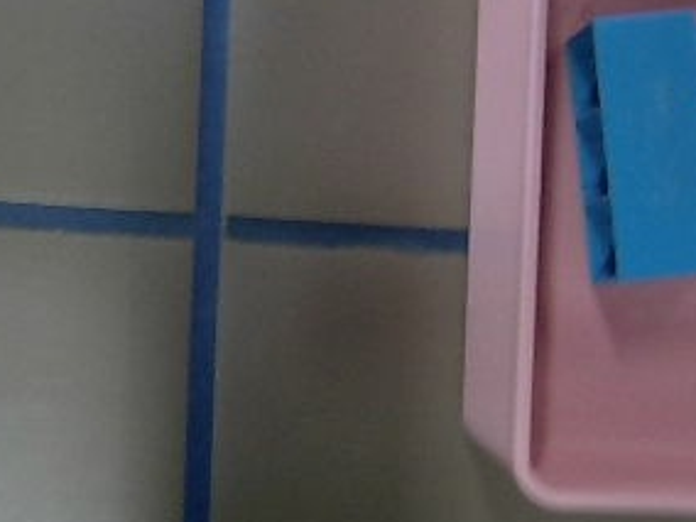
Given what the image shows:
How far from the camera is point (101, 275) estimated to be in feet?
1.393

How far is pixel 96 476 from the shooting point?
420 mm

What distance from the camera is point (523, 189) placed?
34.7 cm

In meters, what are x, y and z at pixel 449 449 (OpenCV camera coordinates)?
(0.039, 0.073, 0.439)

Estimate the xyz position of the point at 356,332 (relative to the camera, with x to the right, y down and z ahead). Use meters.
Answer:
(0.003, 0.027, 0.436)

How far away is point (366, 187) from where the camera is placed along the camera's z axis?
43.9 centimetres

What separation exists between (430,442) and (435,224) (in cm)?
8.4

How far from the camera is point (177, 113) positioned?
432mm

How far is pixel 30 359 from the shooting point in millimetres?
419

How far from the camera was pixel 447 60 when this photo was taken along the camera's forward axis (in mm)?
446

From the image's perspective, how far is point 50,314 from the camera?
0.421m

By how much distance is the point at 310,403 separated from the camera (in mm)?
432

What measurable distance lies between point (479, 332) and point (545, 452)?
6.3 centimetres

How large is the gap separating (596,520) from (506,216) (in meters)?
0.144

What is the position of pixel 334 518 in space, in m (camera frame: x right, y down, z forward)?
(-0.005, 0.099, 0.431)

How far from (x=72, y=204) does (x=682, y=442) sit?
0.825 feet

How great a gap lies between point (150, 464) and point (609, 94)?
8.42 inches

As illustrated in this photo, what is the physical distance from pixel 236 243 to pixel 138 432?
0.266 feet
